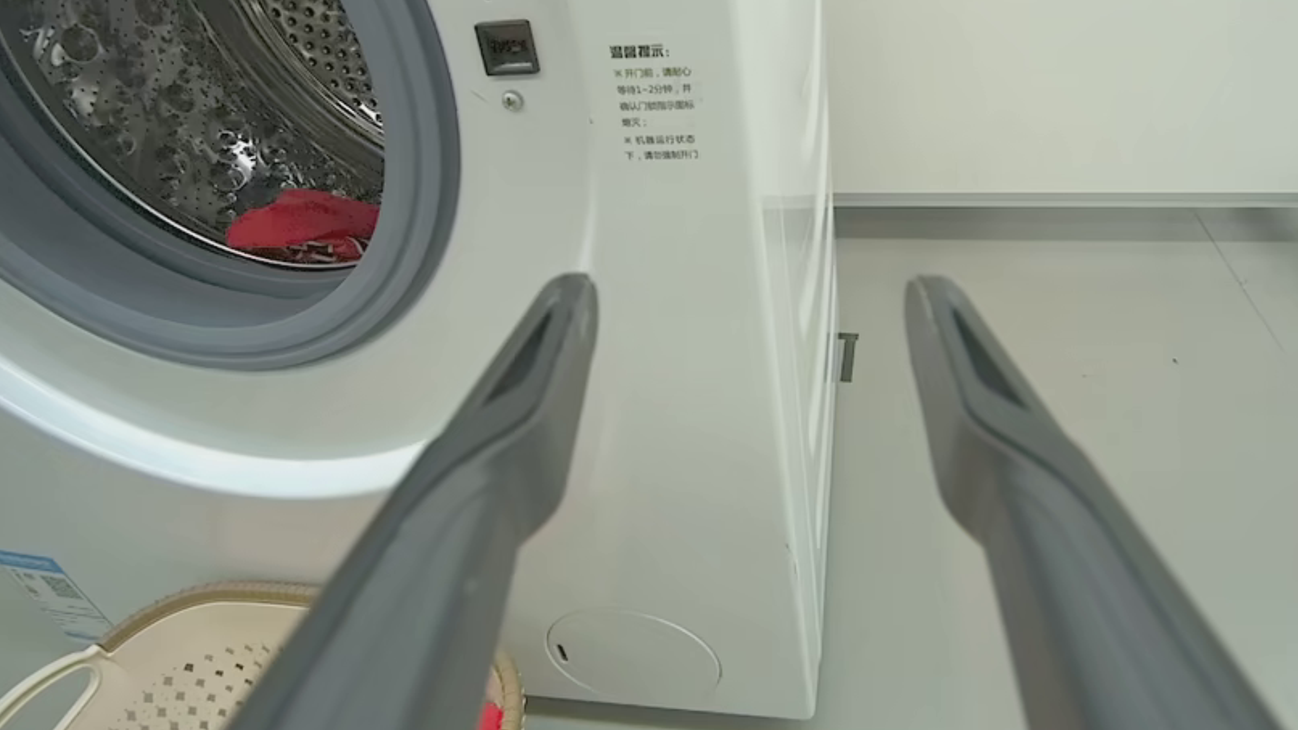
| the printed notice at [660, 95] breadth | 3.0 cm |
| the printed notice at [660, 95] z-depth | 27.3 cm |
| depth to the washing machine at [66, 68] | 47.2 cm |
